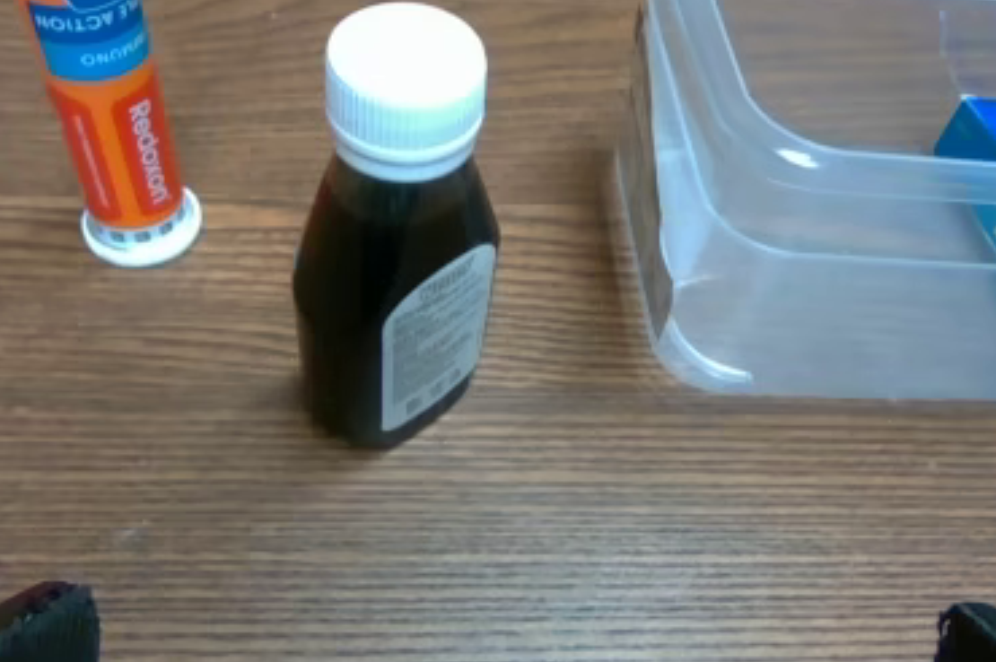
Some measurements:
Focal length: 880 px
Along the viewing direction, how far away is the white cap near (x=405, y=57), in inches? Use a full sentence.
The distance between the lens and the white cap near (x=405, y=57) is 6.2 inches.
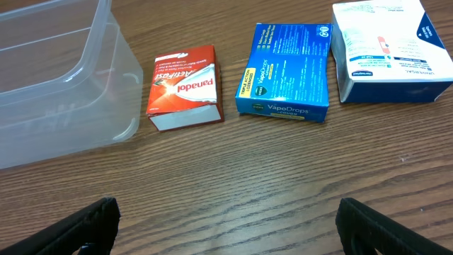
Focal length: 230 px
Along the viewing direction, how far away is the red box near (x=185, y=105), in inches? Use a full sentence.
The distance between the lens and the red box near (x=185, y=105) is 8.5 inches.
